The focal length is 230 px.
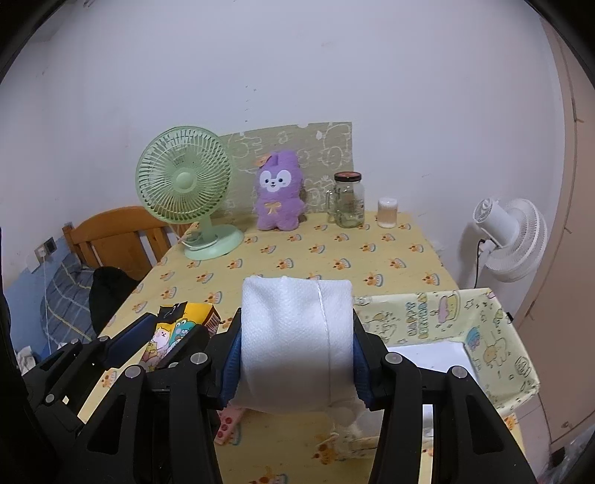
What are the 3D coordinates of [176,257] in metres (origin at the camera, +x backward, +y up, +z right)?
(-0.558, -0.003, -0.322)

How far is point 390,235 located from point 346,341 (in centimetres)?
50.7

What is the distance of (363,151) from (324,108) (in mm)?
165

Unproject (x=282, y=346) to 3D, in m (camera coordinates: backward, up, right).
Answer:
(-0.088, -0.036, -0.005)

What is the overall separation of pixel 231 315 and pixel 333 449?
0.264 meters

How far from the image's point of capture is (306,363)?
0.086 metres

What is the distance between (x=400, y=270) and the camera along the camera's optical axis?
41.4 centimetres

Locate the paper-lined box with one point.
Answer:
[495,335]

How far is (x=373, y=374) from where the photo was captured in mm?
70

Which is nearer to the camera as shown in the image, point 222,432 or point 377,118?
point 222,432

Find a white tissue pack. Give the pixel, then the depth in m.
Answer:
(296,335), 0.088 m

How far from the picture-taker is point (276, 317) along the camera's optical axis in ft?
0.298

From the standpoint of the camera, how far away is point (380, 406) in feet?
0.207

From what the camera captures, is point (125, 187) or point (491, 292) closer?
point (491, 292)

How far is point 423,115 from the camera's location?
500 mm

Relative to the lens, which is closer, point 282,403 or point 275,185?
point 282,403

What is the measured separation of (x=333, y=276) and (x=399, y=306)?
0.676 ft

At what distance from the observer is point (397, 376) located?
0.212ft

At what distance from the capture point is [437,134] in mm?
521
